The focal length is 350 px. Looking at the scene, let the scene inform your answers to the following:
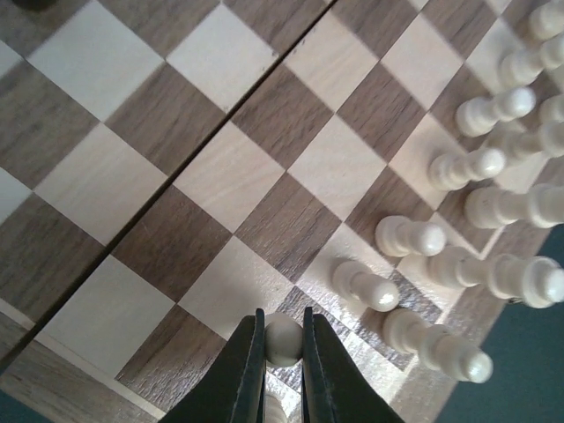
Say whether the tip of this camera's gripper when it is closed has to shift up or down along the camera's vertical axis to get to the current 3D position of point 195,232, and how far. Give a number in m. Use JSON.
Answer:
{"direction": "up", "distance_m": 0.027}

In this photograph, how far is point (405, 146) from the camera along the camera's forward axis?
14.3 cm

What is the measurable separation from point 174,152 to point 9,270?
6.2cm

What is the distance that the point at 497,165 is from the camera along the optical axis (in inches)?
4.76

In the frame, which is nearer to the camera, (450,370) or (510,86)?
(450,370)

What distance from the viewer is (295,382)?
12.9cm

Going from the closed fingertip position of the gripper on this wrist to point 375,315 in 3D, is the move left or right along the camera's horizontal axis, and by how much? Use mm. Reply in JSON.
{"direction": "right", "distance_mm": 36}

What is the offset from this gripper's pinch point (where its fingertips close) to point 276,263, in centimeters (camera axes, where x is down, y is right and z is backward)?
(-1.5, -0.3, -3.2)

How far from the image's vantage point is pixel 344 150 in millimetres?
135

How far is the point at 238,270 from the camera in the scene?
0.406ft

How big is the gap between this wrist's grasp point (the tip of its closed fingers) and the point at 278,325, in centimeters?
0.3

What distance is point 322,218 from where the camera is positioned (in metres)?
0.13

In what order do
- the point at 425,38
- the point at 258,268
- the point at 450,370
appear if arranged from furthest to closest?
the point at 425,38
the point at 258,268
the point at 450,370

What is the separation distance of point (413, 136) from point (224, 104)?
0.08m

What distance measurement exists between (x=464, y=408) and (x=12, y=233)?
0.21 meters

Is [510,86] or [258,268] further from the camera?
[510,86]

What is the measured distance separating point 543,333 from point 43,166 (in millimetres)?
248

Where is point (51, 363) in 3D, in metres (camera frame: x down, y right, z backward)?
(0.047, -0.073, -0.108)

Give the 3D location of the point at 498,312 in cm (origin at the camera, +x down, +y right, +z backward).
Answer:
(4.4, 9.6, -15.3)

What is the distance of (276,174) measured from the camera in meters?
0.13

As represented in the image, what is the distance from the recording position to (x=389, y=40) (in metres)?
0.14

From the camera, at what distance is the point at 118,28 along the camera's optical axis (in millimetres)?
116

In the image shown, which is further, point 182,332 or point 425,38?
point 425,38

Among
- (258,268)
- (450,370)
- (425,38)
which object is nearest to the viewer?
(450,370)

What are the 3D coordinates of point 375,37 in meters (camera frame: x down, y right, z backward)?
(-0.072, 0.038, -0.140)

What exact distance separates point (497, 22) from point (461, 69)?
3.1cm

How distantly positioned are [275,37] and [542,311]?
0.20 metres
